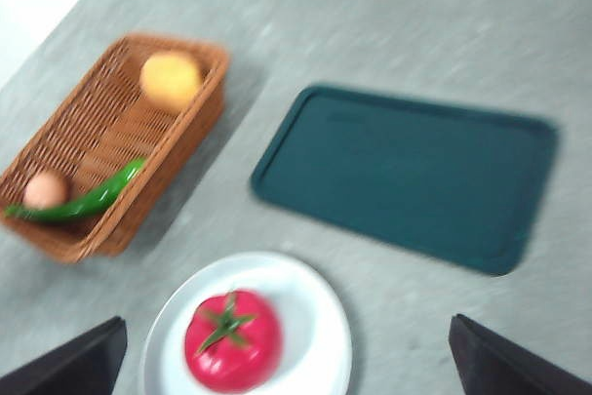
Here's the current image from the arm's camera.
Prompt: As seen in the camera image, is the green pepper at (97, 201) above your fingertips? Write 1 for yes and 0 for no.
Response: 1.

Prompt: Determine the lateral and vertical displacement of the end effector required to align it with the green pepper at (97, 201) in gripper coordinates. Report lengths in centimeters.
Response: Left: 20.6 cm; down: 7.7 cm.

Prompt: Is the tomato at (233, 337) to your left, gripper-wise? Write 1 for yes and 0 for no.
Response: 1

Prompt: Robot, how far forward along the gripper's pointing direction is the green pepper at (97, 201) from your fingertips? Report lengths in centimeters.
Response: Approximately 34.9 cm.

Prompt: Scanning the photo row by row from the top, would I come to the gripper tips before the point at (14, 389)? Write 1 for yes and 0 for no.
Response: 1.

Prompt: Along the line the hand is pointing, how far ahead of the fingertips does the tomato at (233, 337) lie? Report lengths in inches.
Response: Approximately 6.7 in.

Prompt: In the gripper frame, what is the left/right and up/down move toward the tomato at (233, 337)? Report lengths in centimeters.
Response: Left: 4.1 cm; down: 12.4 cm.

